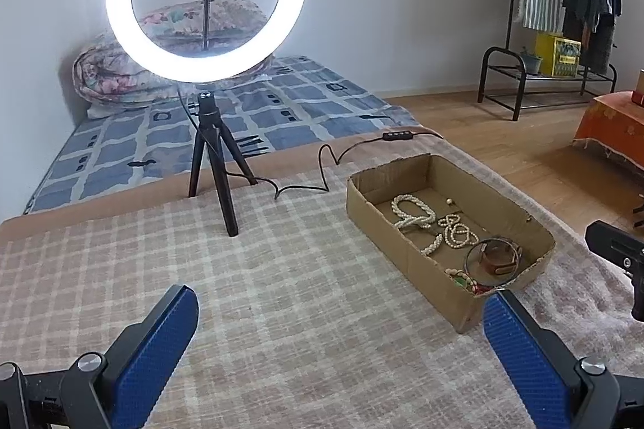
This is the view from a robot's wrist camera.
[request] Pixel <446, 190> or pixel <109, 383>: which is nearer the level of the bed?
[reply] pixel <446, 190>
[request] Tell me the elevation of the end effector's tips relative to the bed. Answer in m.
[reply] 0.210
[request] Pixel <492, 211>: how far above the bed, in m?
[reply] 0.036
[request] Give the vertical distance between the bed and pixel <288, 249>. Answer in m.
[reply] 0.000
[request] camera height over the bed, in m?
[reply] 0.309
